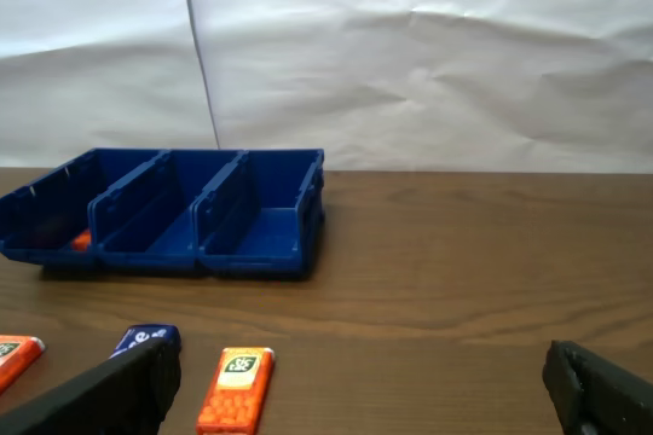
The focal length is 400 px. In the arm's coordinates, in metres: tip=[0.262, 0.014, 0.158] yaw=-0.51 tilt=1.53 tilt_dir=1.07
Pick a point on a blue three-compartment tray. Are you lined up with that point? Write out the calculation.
Blue three-compartment tray: at (156, 187)
Going straight down, the gripper lands: below the image
Offset right in the image ≈ -0.250 m
Offset up in the image ≈ 0.332 m
Image right, in the arm's axes = (cos(yaw), sin(yaw)) = (cos(-0.51), sin(-0.51)) = (0.873, -0.488)
Image up, in the arm's axes = (-sin(yaw), cos(yaw)) = (0.488, 0.873)
Move = offset right × image right + offset up × image up = -0.250 × (0.873, -0.488) + 0.332 × (0.488, 0.873) = (-0.056, 0.412) m
New position = tip + move = (0.262, 0.014) + (-0.056, 0.412) = (0.206, 0.426) m
Distance to move = √((-0.056)² + 0.412²) = 0.416 m
Lined up (within 0.02 m)? 0.416 ≥ 0.02, so no
